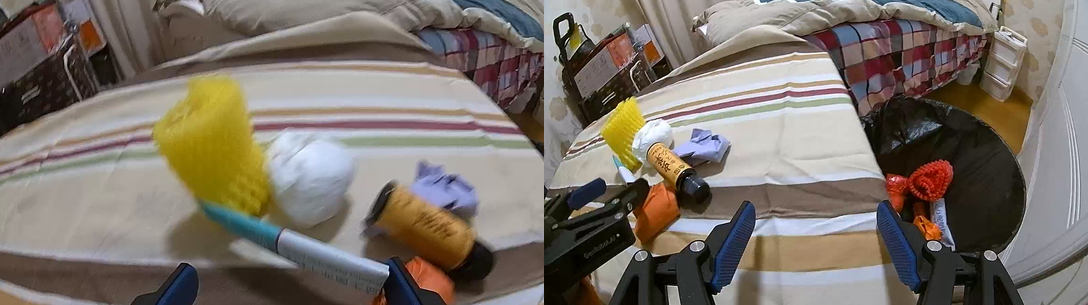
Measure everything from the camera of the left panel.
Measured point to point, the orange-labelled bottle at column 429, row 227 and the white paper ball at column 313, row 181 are 0.06 meters apart.
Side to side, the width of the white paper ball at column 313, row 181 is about 0.04 meters.
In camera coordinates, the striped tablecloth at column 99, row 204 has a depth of 0.18 meters.
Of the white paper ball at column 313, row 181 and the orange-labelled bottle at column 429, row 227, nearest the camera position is the orange-labelled bottle.
